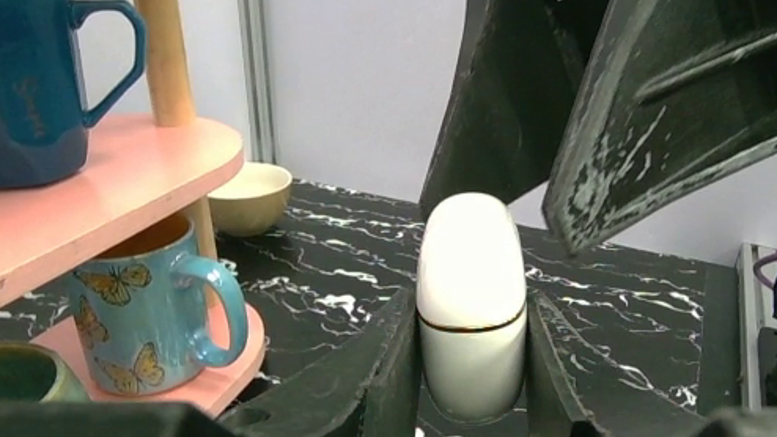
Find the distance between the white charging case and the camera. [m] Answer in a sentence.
The range from the camera to the white charging case is 0.119 m.

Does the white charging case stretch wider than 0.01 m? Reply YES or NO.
YES

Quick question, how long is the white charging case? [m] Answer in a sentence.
The longest visible dimension of the white charging case is 0.049 m.

